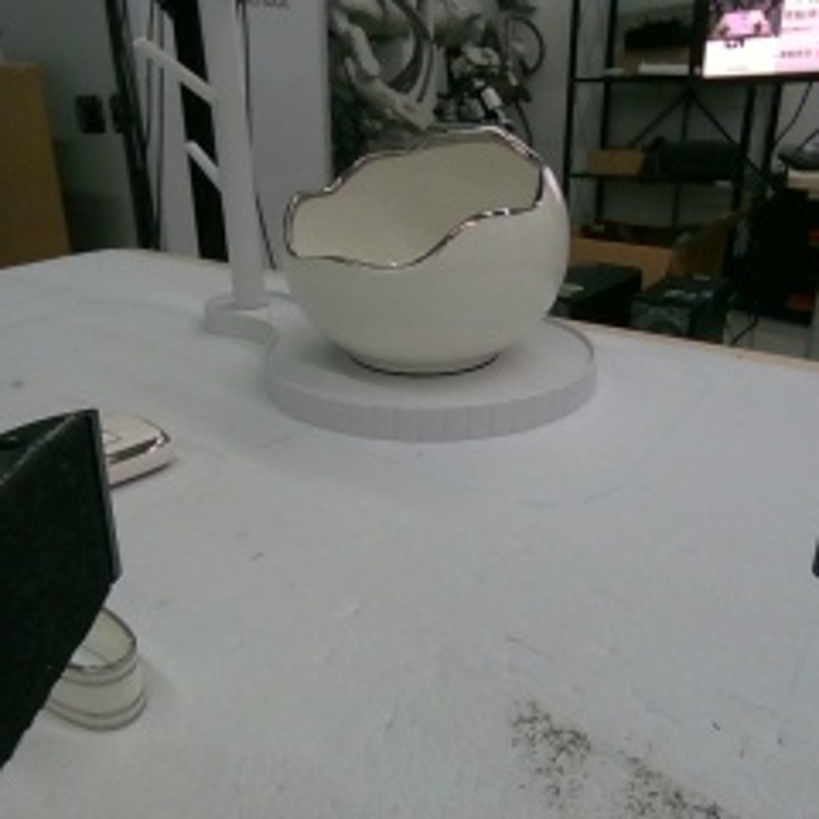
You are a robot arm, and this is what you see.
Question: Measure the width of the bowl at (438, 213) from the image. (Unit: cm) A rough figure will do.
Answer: Somewhere near 12 centimetres.

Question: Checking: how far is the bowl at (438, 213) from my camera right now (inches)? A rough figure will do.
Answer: About 15 inches.

